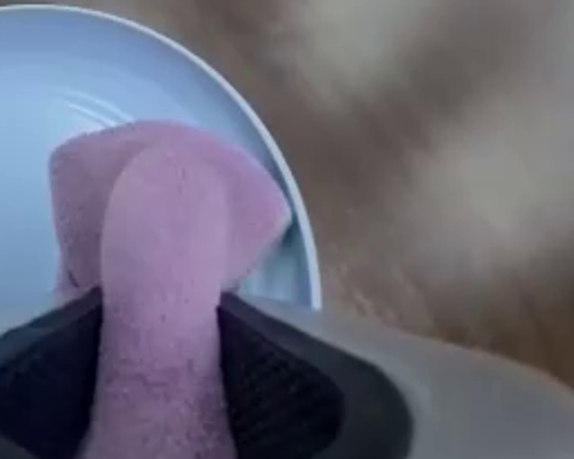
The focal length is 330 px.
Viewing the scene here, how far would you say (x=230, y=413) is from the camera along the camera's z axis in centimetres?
10.3

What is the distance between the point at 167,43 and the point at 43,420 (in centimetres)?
14.4

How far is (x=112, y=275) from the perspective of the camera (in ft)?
0.308

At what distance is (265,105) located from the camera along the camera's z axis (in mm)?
177

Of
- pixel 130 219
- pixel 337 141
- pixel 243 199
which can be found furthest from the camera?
pixel 337 141

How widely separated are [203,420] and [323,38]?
21.5 cm

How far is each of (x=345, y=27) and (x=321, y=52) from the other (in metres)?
0.038

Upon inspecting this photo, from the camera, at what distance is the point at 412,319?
0.171 metres

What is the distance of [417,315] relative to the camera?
0.172 meters

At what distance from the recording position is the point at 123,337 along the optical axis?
90mm

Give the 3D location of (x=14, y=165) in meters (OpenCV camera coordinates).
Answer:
(-0.123, -0.023, 0.119)

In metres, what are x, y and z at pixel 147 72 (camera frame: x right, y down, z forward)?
(-0.061, -0.071, 0.134)

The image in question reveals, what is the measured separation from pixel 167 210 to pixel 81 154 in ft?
0.129

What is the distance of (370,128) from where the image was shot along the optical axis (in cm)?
19.5

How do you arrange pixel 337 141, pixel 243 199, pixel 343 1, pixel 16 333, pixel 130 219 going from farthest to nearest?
1. pixel 343 1
2. pixel 337 141
3. pixel 243 199
4. pixel 130 219
5. pixel 16 333

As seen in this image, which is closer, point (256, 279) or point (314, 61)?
point (256, 279)

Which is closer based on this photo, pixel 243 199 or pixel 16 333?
pixel 16 333

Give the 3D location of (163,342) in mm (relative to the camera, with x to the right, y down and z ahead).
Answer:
(-32, 33, 92)

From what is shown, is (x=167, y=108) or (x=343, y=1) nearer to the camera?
(x=167, y=108)

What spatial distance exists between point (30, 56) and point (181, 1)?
111 mm

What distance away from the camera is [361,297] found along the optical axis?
0.165 m

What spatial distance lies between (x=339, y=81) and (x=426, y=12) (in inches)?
5.52

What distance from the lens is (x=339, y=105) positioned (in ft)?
0.631
